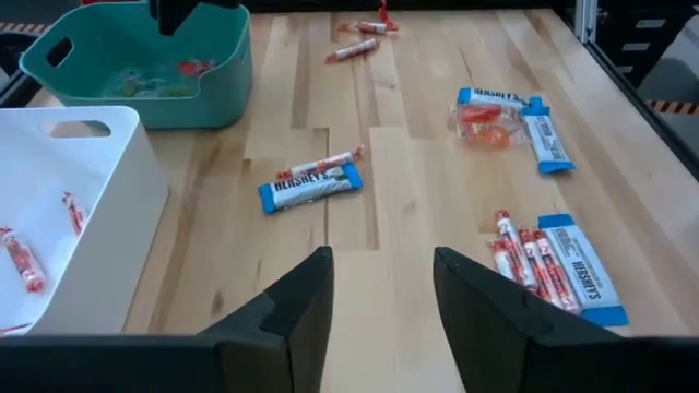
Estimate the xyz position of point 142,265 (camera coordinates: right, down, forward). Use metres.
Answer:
(-0.170, 0.054, 0.284)

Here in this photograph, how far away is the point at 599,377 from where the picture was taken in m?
0.044

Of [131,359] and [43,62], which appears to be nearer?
[131,359]

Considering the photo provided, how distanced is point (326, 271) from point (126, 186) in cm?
23.6

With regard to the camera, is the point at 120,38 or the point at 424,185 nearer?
the point at 424,185

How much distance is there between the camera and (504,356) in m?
0.066

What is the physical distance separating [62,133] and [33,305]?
0.145m

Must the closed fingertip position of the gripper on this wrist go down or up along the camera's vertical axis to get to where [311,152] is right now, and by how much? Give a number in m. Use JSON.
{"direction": "up", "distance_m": 0.068}

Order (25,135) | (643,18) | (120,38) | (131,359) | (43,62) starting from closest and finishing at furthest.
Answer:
1. (131,359)
2. (25,135)
3. (43,62)
4. (120,38)
5. (643,18)

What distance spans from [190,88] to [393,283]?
0.333 metres

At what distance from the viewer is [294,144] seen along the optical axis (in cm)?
37.5

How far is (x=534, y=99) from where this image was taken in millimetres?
409

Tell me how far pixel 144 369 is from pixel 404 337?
0.786 ft

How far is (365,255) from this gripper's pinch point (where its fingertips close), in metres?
0.186

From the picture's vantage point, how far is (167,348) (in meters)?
0.035

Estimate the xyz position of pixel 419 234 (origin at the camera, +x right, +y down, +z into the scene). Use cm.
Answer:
(5.8, 3.0, 30.6)

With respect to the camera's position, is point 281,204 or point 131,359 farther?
point 281,204

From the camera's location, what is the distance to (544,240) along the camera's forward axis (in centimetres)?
29.1

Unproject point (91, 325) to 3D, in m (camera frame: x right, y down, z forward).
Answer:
(-0.164, 0.079, 0.219)

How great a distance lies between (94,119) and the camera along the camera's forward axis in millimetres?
292

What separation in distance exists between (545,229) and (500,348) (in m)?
0.271

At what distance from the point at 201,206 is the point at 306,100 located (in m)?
0.177

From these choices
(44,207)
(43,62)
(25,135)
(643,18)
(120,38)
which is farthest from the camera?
(643,18)

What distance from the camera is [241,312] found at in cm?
6.6

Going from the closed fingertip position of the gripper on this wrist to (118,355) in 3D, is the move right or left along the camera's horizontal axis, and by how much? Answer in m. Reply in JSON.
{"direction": "left", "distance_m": 0.034}

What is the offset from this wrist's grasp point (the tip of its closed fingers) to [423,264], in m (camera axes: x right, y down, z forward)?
(0.047, 0.034, 0.179)

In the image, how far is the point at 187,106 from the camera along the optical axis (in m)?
0.352
